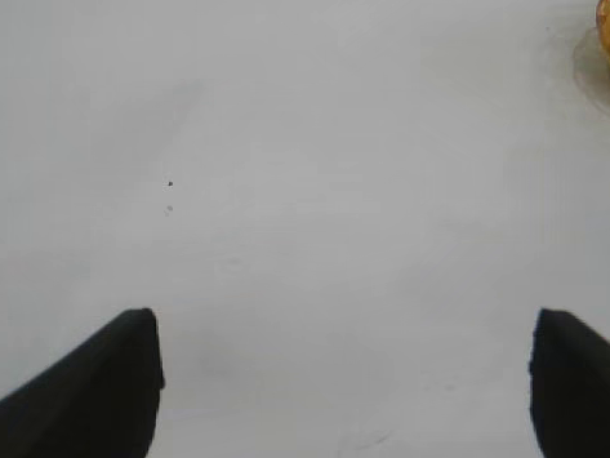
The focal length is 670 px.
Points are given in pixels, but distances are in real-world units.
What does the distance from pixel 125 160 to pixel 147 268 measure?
0.283 feet

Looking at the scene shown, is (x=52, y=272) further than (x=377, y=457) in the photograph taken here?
Yes

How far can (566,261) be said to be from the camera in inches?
14.32

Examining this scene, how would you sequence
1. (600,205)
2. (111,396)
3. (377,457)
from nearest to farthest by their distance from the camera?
(111,396) → (377,457) → (600,205)

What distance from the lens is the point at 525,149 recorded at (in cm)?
41.5

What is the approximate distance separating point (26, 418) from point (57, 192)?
36.3cm

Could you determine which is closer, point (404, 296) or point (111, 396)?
point (111, 396)

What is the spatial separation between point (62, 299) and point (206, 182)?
10.7 cm

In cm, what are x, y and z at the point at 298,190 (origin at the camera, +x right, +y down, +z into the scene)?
(-0.4, -2.4, 41.2)

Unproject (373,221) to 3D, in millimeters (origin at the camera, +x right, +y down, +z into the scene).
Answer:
(41, -5, 394)

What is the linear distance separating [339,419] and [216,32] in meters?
0.309

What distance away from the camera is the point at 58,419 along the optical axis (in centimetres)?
8.8

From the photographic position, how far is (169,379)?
0.350m

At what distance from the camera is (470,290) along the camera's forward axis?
14.19 inches

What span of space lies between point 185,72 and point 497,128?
222 mm

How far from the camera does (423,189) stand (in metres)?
0.404

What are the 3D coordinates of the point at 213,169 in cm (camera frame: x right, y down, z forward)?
(-5.8, -3.8, 42.7)

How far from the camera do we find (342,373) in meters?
0.342

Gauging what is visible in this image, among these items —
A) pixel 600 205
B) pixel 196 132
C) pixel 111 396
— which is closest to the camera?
pixel 111 396

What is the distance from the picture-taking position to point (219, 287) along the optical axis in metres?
0.378

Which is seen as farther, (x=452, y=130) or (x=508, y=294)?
(x=452, y=130)

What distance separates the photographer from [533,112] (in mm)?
432

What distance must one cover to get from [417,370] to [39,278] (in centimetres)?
21.9
